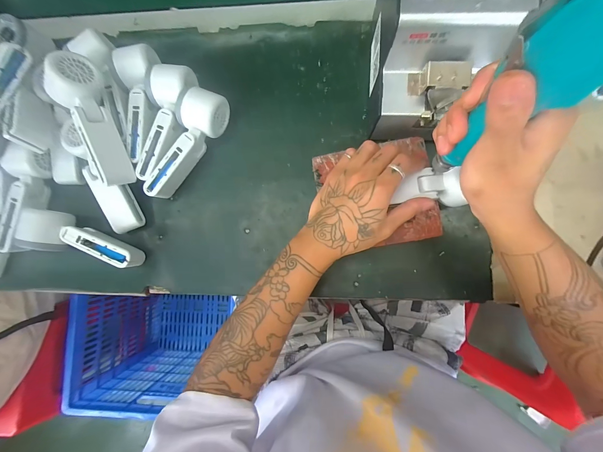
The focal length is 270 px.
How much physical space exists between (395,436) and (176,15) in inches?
24.48

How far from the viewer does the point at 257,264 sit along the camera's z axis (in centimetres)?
38.1

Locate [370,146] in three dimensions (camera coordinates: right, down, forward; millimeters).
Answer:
(78, -90, 303)

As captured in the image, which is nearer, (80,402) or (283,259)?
(283,259)

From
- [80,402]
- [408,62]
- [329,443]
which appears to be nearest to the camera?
[329,443]

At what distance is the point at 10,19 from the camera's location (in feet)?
1.270

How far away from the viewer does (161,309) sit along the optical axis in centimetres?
109.2

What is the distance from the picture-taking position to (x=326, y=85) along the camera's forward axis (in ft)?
1.296

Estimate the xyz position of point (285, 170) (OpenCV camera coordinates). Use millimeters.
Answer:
(-24, -81, 390)

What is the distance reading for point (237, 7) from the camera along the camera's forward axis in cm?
40.5

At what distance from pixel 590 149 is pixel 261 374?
0.518 metres

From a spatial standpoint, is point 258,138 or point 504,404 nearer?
point 258,138

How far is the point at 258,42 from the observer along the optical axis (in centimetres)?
40.2

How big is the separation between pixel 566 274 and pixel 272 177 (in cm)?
33.7

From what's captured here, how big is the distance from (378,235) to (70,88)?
16.31 inches

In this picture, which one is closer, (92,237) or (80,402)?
(92,237)

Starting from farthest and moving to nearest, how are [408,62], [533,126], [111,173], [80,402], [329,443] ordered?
1. [80,402]
2. [111,173]
3. [408,62]
4. [329,443]
5. [533,126]

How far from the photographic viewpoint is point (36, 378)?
0.684 metres

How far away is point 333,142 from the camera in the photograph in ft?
1.275

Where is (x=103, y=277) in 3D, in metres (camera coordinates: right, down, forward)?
(-0.478, 0.125, 0.647)

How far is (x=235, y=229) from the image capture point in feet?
1.287

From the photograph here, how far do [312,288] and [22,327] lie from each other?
751 mm

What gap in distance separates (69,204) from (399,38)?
1.618ft
